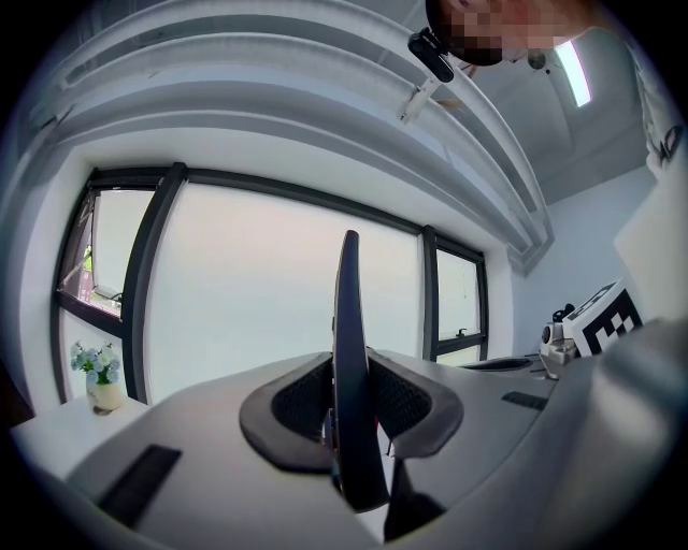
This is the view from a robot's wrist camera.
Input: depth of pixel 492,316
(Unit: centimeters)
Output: About 124.9 cm.
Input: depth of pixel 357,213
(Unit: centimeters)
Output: About 97.1 cm.
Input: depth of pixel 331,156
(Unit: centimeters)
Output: About 61.5 cm.
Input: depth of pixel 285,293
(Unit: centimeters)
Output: About 76.3 cm.
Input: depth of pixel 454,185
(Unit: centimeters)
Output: About 94.2 cm.
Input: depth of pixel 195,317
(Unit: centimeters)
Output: About 57.9 cm.
